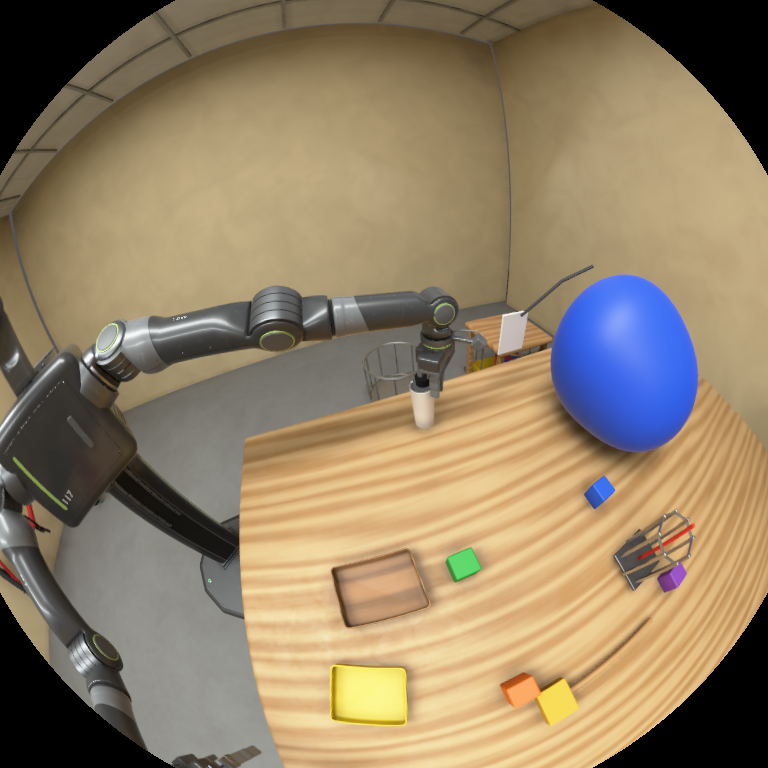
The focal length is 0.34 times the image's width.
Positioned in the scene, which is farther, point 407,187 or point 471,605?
point 407,187

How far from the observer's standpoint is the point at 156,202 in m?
1.263

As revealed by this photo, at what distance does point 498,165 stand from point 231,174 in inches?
99.59

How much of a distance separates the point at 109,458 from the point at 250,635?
0.450 metres

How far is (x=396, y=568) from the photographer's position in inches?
16.64

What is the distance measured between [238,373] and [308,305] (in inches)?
96.10

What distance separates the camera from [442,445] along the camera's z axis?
25.25 inches

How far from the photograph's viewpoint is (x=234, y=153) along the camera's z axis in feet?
4.261

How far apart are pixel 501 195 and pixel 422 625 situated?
3.227 meters

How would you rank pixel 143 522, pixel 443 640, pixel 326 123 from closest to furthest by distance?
1. pixel 443 640
2. pixel 143 522
3. pixel 326 123

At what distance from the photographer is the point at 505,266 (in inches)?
104.30

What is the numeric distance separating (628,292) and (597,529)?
20.06 inches

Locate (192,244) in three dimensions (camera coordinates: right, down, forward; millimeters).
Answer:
(-1672, -1218, 1643)

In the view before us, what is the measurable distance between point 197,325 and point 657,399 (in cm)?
83.8

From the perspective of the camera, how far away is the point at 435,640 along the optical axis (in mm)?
301

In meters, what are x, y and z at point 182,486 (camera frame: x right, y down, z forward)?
(-1.461, 0.743, 1.416)

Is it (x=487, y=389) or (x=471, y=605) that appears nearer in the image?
(x=471, y=605)

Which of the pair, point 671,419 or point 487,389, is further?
point 487,389

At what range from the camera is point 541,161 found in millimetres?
1443

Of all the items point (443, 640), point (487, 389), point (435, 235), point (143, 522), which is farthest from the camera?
point (435, 235)

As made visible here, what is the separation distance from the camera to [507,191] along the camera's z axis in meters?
2.074

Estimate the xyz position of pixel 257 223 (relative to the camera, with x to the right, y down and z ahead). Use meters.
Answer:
(-1.067, -1.354, 1.757)

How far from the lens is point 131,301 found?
165.7 centimetres
